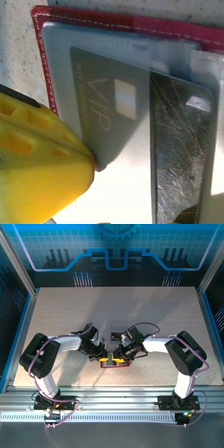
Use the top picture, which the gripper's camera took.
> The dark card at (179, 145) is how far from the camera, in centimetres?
7.4
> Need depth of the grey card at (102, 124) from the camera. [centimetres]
10.0
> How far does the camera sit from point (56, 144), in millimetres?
105
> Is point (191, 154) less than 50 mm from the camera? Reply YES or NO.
NO
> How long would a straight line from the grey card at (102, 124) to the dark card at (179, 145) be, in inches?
1.4
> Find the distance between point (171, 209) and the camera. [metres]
0.087
